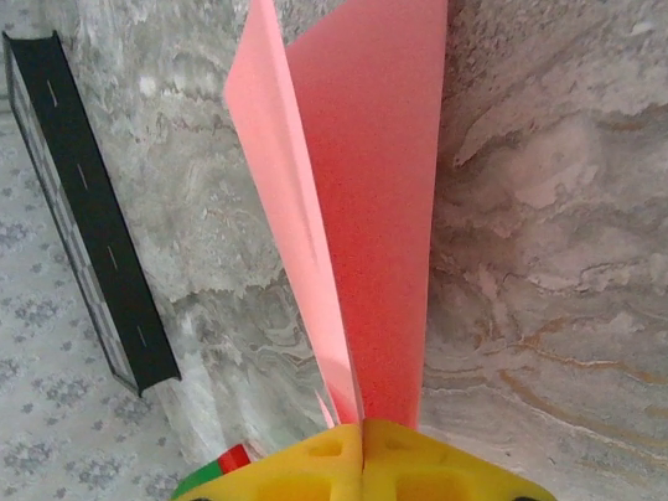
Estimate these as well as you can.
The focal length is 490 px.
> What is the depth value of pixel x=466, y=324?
5.5 in.
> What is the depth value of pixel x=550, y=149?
4.1 in.
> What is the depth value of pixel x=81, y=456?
24.4 in.
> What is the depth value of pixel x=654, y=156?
3.4 in.
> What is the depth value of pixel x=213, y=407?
16.9 in.
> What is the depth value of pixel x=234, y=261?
11.0 in.
